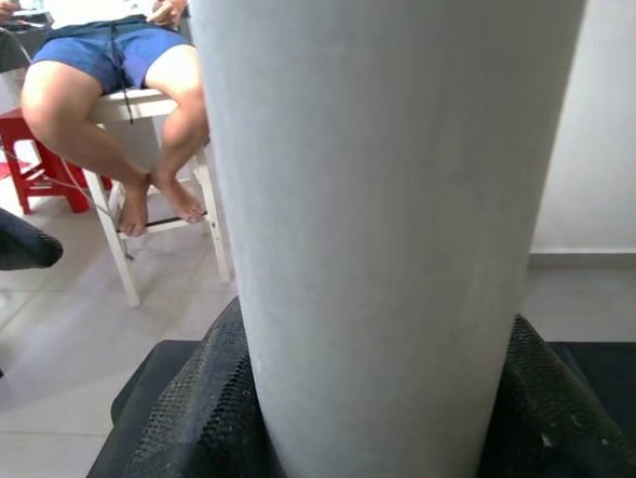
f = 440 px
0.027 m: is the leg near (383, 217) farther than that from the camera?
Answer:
Yes.
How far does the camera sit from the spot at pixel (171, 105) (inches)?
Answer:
40.8 in.
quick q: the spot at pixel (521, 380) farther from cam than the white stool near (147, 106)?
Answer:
No.
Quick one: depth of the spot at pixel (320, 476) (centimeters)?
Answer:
6.1 cm.
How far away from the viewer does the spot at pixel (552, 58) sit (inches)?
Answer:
1.8 in.
